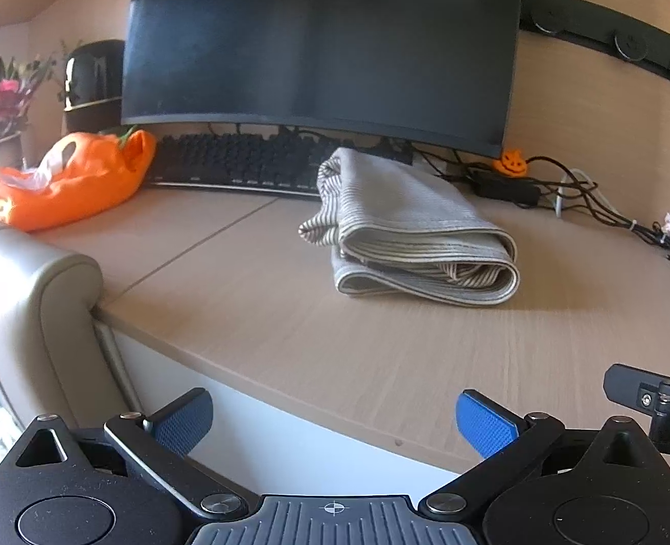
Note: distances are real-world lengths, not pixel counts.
(1) Q: distance between point (69,33) and point (291,156)? No need to be exact.
Solution: ~39 inches
(2) between point (69,33) and point (291,156) which is further from camera
Solution: point (69,33)
(3) camera to point (59,51) distance pls
No need to be exact.
Solution: ~31 inches
(4) dist point (170,246) to point (460,154)? No need to be exact.
Solution: ~20 inches
(5) Give me the depth of point (444,203). No need to be exact.
Solution: ~13 inches
